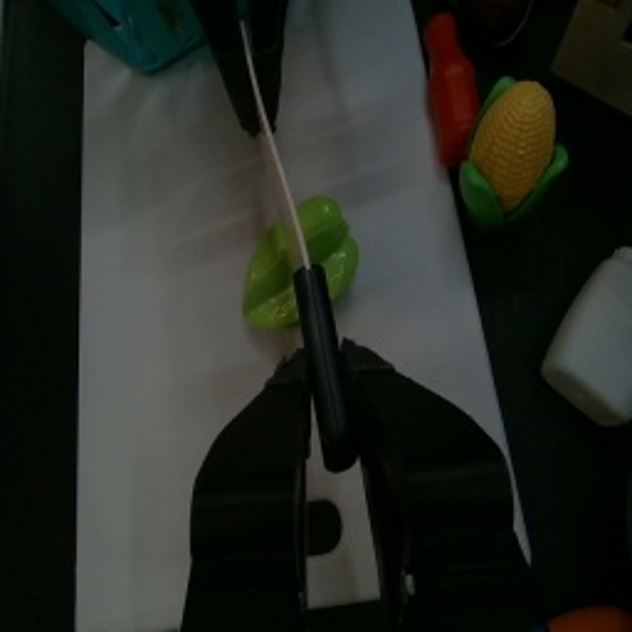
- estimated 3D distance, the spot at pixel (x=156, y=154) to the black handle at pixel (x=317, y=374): 25.4 cm
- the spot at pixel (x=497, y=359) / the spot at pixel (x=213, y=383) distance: 17.7 cm
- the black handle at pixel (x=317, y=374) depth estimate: 12.0 cm
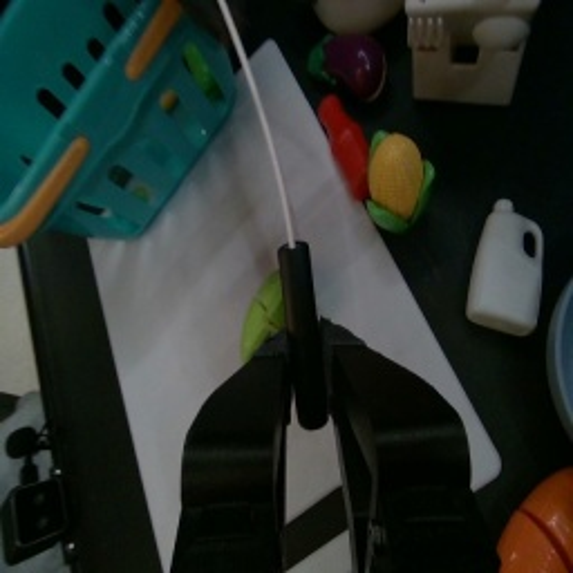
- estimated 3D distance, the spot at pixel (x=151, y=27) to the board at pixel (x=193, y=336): 19.9 cm
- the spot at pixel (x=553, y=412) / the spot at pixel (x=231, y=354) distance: 24.5 cm
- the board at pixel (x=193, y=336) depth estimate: 34.4 cm
